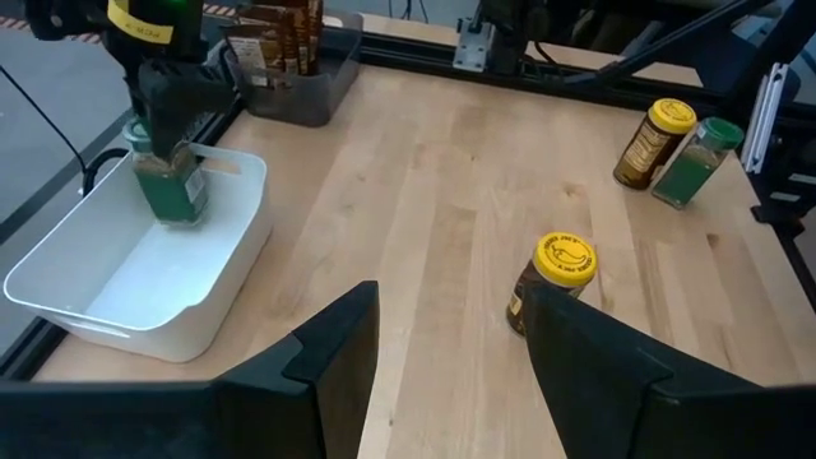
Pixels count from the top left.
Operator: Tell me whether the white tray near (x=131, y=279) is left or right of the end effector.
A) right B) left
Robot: B)
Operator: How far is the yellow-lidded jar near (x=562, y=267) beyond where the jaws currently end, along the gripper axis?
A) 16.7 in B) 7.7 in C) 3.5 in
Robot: B)
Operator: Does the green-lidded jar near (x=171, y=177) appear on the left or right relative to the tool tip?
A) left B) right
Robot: A)
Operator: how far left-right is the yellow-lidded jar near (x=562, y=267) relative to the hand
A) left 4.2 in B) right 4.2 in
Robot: B)
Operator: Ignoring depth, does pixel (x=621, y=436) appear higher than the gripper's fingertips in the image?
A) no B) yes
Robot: A)
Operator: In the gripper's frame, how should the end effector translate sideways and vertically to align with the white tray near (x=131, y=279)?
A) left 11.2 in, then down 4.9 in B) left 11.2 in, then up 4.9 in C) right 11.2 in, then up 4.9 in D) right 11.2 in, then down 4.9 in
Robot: A)
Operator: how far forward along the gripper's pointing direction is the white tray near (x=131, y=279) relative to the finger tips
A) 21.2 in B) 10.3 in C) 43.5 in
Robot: B)
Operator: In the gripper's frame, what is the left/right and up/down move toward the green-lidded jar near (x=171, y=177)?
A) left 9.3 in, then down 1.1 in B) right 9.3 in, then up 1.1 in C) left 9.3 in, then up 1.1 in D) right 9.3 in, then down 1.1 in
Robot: A)
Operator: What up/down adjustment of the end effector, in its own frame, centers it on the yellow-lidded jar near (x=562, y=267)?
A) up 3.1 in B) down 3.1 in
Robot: B)
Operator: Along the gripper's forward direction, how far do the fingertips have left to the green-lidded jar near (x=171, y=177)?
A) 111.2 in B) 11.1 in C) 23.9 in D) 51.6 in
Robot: B)
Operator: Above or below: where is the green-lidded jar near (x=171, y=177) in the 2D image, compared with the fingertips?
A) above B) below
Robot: A)
